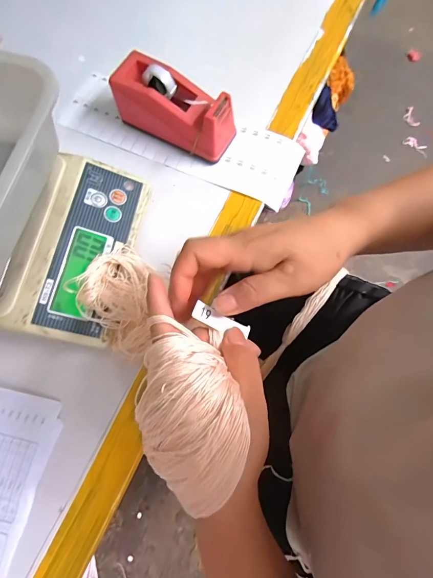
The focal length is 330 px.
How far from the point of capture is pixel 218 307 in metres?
0.237

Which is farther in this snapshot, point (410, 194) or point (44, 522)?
point (44, 522)

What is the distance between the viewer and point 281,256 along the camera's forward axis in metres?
0.233

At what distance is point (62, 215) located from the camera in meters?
0.352

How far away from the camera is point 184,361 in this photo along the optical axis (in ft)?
0.678

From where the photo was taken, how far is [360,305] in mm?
477

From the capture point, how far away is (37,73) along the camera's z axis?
29.2cm

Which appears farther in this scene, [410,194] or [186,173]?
[186,173]

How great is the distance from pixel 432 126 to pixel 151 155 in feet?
4.229

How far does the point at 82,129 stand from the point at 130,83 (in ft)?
0.351

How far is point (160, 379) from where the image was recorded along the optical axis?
206 mm

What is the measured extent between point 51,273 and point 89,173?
0.122 m

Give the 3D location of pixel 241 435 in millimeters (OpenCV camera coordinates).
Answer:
(15, 88, 199)

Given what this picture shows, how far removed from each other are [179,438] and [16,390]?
0.819 feet

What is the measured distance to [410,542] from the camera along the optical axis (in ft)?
0.572

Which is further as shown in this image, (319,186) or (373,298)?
(319,186)

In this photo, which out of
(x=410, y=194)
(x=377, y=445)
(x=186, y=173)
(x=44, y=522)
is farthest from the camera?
(x=186, y=173)

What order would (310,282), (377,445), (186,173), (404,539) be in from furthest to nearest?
1. (186,173)
2. (310,282)
3. (377,445)
4. (404,539)

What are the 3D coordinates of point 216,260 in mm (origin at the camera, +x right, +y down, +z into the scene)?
(0, -21, 238)

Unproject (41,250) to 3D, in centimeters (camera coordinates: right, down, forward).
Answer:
(-18.1, -3.9, 34.0)

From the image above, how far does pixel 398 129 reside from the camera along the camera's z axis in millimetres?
1259

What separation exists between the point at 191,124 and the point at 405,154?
3.744ft

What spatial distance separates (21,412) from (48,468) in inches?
2.50
